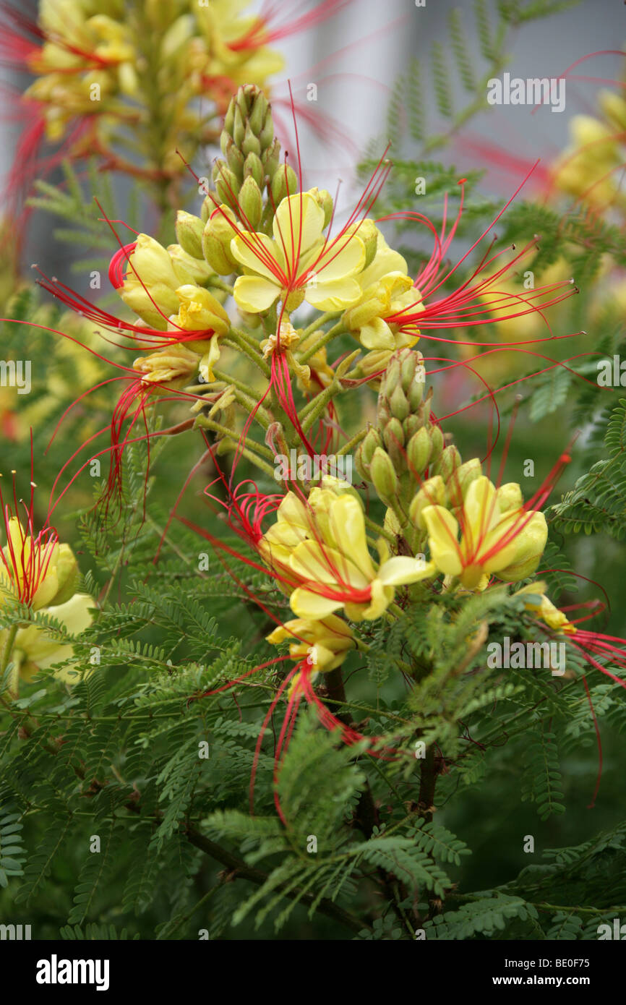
A grasp on the yellow flower near <335, 558> requires a jaw opening of about 0.040 meters.
Seen from the camera, the yellow petal near <350, 533> lies at a depth of 0.416 meters.
Going straight from the yellow flower near <335, 558> to the yellow petal near <350, 533> covers 0.009 meters.
